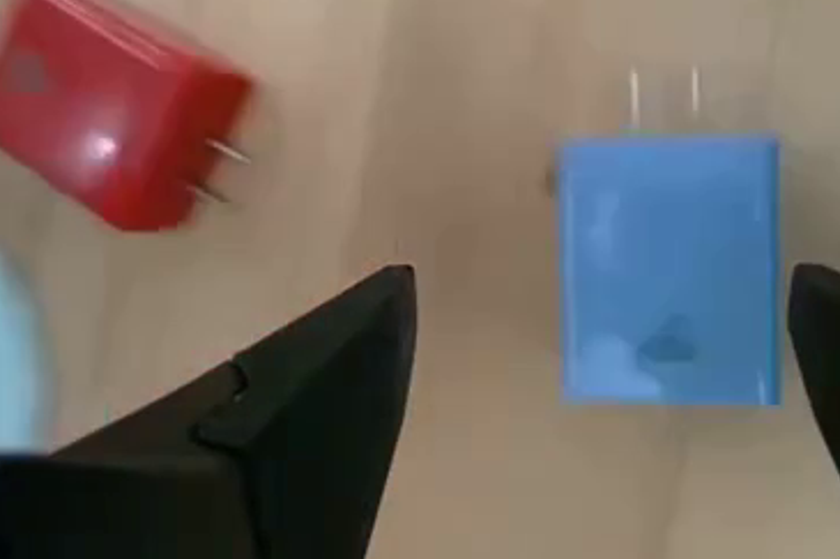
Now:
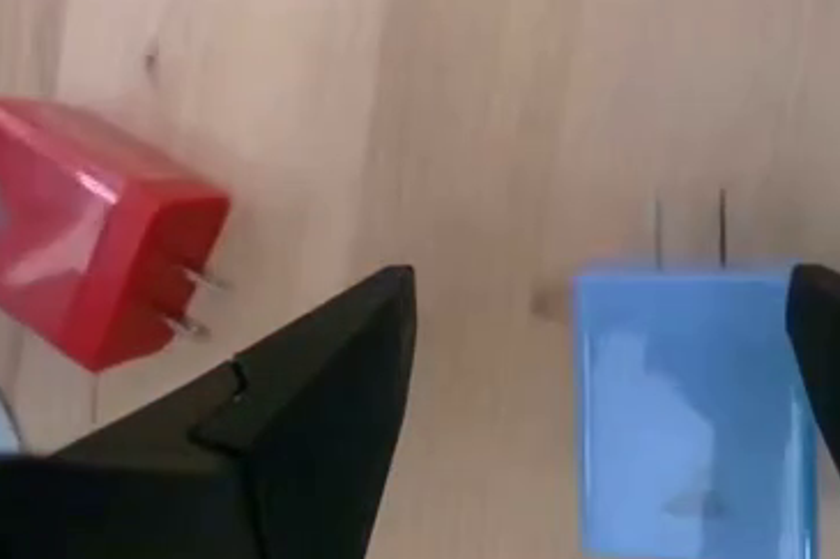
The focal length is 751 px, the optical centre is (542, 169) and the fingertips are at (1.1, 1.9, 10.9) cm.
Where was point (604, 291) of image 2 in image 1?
[592, 153]
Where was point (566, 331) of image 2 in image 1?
[554, 197]
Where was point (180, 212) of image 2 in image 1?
[212, 84]
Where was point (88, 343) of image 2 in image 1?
[121, 202]
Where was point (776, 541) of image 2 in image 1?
[742, 380]
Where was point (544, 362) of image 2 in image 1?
[540, 234]
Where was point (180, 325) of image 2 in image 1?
[207, 194]
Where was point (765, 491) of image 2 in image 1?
[734, 336]
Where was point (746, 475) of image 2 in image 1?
[718, 322]
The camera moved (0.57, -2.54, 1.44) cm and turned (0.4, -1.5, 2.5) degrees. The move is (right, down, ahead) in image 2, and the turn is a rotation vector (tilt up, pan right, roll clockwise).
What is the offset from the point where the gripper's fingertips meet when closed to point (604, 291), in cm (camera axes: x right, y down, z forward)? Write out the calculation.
Match in image 1: (592, 153)
Lens distortion: small
Corrected for the turn = (592, 153) rotated by (-0.4, 1.5, -2.5) degrees = (611, 156)
Shift in y = 156 − 291 = -135 px
Pixels from centre = 156 − 169 = -13 px
Depth = (focal length × move down − pixels from centre × move ahead) / shift = (751 × (-2.54) − (-13) × 1.44) / (-135) = (-1907.54 − (-18.72)) / (-135) = -1888.82 / (-135) = 14.0 cm
Right of the camera = (x − centre x) × depth / focal length = (604 − 542) × 14.0 / 751 = 1.2 cm
Down from the camera = (y − centre y) × depth / focal length = (291 − 169) × 14.0 / 751 = 2.3 cm
Offset = (right, down, depth) − fingertips = (1.2, 2.3, 14.0) − (1.1, 1.9, 10.9) = (0.1, 0.4, 3.1) cm
Between the fingers? no
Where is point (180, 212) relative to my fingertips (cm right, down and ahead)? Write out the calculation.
Match in image 1: (212, 84)
Lens distortion: small
Corrected for the turn = (212, 84) rotated by (-0.4, 1.5, -2.5) degrees = (232, 104)
Shift in y = 104 − 212 = -108 px
Pixels from centre = 104 − 169 = -65 px
Depth = (focal length × move down − pixels from centre × move ahead) / shift = (751 × (-2.54) − (-65) × 1.44) / (-108) = (-1907.54 − (-93.6)) / (-108) = -1813.94 / (-108) = 16.8 cm
Right of the camera = (x − centre x) × depth / focal length = (180 − 542) × 16.8 / 751 = -8.1 cm
Down from the camera = (y − centre y) × depth / focal length = (212 − 169) × 16.8 / 751 = 1.0 cm
Offset = (right, down, depth) − fingertips = (-8.1, 1.0, 16.8) − (1.1, 1.9, 10.9) = (-9.2, -0.9, 5.9) cm
Between the fingers? no
